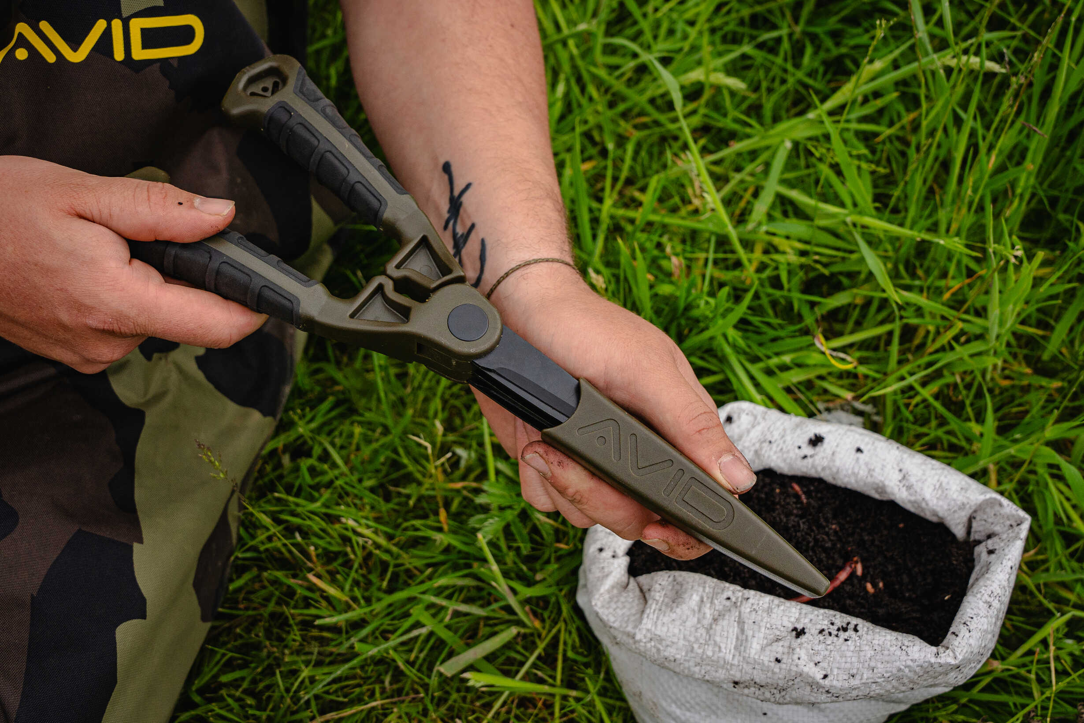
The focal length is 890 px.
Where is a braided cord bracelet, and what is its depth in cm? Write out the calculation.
Location: (521, 267)
Endpoints: (486, 293), (570, 261)
Apparent size = √((570 − 486)² + (293 − 261)²) = 90 px
True size ≈ 5.3 cm
Depth = focal length × true size / apparent size = 890 × 5.3 / 90 = 52.4 cm
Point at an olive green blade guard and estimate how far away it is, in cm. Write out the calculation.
Location: (677, 490)
Endpoints: (573, 416), (824, 592)
Apparent size = √((824 − 573)² + (592 − 416)²) = 307 px
True size ≈ 14.8 cm
Depth = focal length × true size / apparent size = 890 × 14.8 / 307 = 42.9 cm
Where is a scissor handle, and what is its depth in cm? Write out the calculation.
Location: (342, 166)
Endpoints: (248, 66), (450, 283)
Apparent size = √((450 − 248)² + (283 − 66)²) = 296 px
True size ≈ 15.5 cm
Depth = focal length × true size / apparent size = 890 × 15.5 / 296 = 46.6 cm
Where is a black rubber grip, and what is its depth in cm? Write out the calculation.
Location: (225, 273)
Endpoints: (130, 241), (299, 301)
Apparent size = √((299 − 130)² + (301 − 241)²) = 179 px
True size ≈ 8.6 cm
Depth = focal length × true size / apparent size = 890 × 8.6 / 179 = 42.8 cm
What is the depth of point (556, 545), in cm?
57.8
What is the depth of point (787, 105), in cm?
73.7
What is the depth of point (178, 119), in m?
0.510
